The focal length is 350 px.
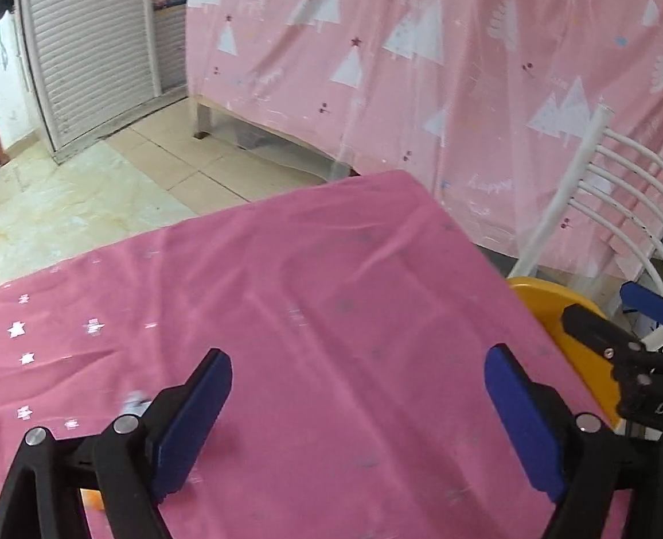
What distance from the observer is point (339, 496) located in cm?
15.9

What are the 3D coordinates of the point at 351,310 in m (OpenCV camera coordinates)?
(0.014, 0.028, 0.235)

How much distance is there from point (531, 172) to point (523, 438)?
1043 mm

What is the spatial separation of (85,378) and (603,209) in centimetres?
113.6

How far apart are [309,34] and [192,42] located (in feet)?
2.196

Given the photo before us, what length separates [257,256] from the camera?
25.6 cm

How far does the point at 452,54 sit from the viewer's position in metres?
0.839

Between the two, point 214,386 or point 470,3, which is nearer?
point 214,386

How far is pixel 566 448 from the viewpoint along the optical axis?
2.38 inches

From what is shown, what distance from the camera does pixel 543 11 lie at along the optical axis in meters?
0.653

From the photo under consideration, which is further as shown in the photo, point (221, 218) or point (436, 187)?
point (436, 187)

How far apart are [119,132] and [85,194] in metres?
0.581

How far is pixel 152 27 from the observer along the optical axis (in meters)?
1.496

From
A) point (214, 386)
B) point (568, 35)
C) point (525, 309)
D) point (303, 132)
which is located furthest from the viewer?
point (303, 132)

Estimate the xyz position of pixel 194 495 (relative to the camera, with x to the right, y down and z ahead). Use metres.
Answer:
(-0.075, 0.120, 0.150)

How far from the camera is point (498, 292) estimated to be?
0.837 ft

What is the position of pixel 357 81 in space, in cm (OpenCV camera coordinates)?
(8.0, -62.5, 105.7)

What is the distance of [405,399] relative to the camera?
198mm

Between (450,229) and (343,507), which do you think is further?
(450,229)

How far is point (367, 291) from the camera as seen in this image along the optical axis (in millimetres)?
245

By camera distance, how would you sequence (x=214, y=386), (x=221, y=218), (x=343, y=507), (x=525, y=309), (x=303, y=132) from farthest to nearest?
(x=303, y=132) → (x=221, y=218) → (x=525, y=309) → (x=343, y=507) → (x=214, y=386)

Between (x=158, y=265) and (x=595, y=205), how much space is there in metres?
1.067

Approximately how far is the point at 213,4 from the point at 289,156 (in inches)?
31.75
